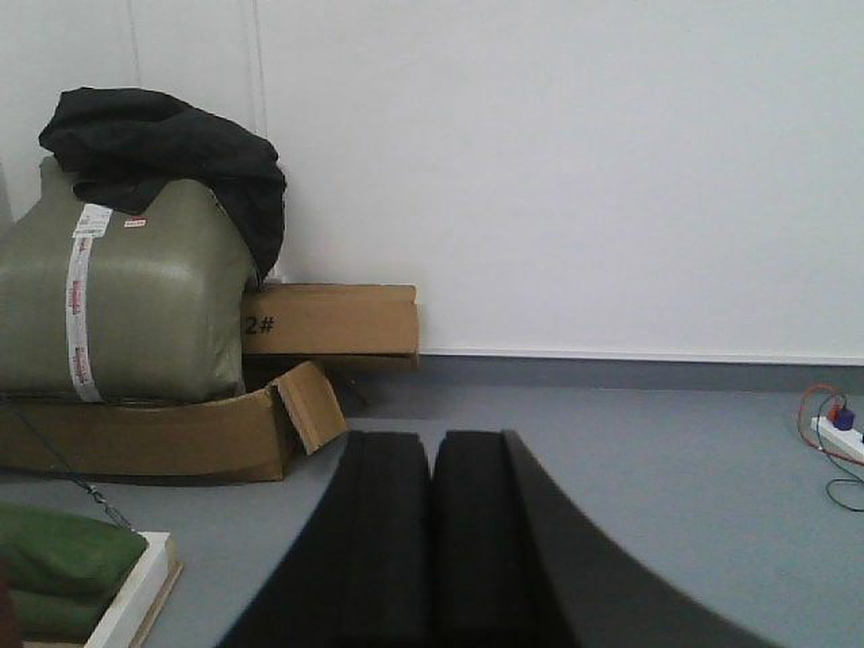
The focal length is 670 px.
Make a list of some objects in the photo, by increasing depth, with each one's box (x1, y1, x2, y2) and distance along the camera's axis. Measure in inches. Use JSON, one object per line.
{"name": "green folded cloth", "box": [0, 502, 147, 594], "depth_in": 45.2}
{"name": "white shallow box", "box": [24, 532, 182, 648], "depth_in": 45.7}
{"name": "green duffel bag", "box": [0, 158, 254, 402], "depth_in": 58.7}
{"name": "brown cardboard box", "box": [0, 362, 347, 481], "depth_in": 61.8}
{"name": "black cloth", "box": [39, 88, 286, 279], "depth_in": 63.0}
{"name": "white power strip", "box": [810, 416, 864, 478], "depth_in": 69.5}
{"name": "brown cardboard box", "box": [242, 284, 418, 369], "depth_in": 69.9}
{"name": "open cardboard box", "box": [0, 284, 418, 482], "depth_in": 69.9}
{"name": "blue plug", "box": [832, 405, 855, 431], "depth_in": 72.4}

